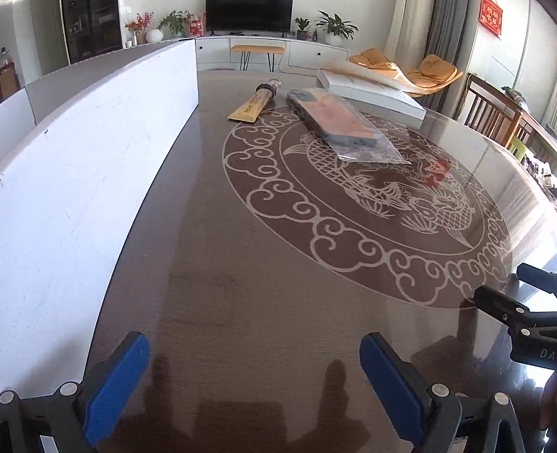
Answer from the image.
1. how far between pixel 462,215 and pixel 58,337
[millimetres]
The distance is about 345 millimetres.
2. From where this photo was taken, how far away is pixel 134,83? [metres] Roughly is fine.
Approximately 0.14 metres.
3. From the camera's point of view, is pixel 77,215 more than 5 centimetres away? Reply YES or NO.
YES
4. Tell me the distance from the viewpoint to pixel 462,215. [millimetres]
The camera is 231 millimetres from pixel 462,215.
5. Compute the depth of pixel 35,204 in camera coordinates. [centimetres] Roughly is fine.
Roughly 7 centimetres from the viewpoint.
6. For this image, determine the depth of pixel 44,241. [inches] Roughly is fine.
It's 3 inches away.
